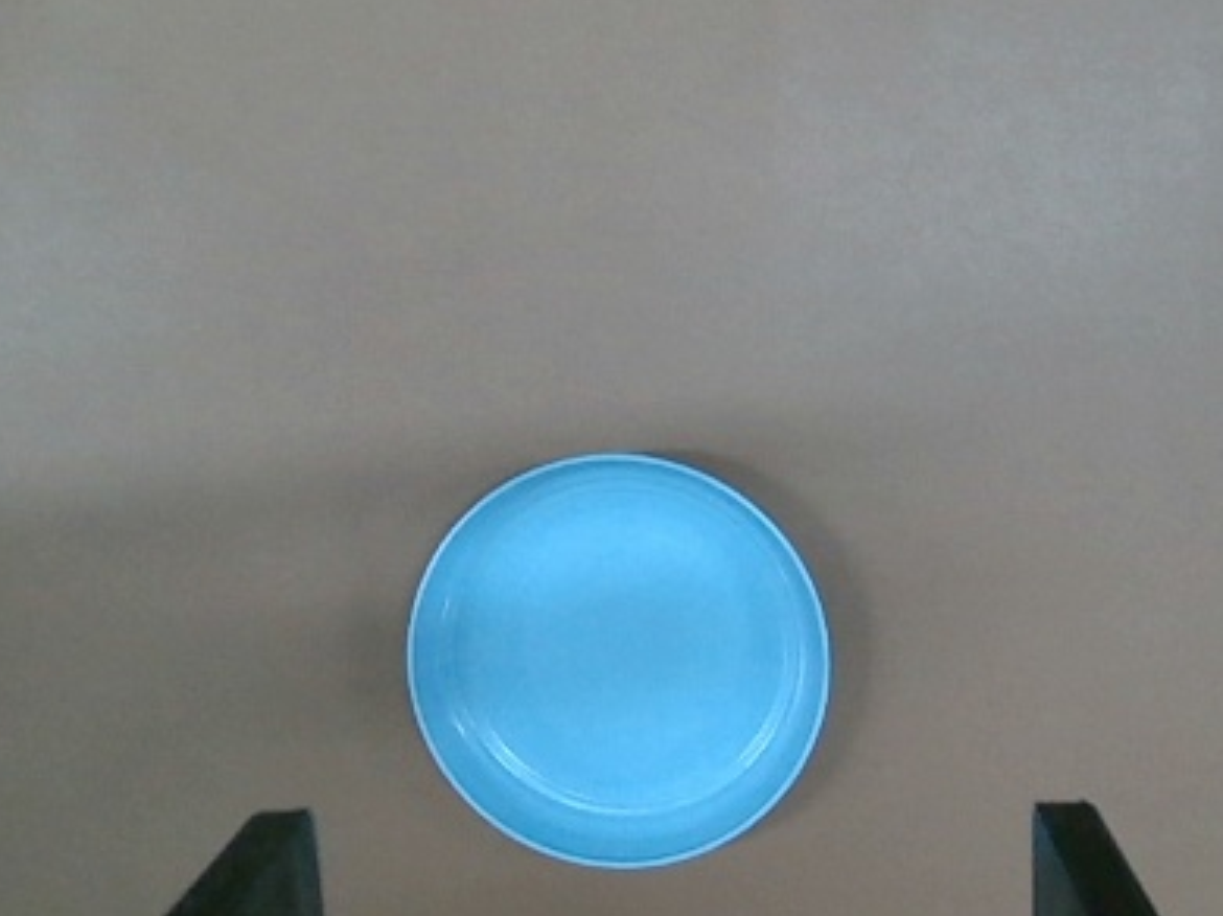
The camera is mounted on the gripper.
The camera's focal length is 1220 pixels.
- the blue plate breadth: 20 cm
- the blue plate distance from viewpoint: 58 cm
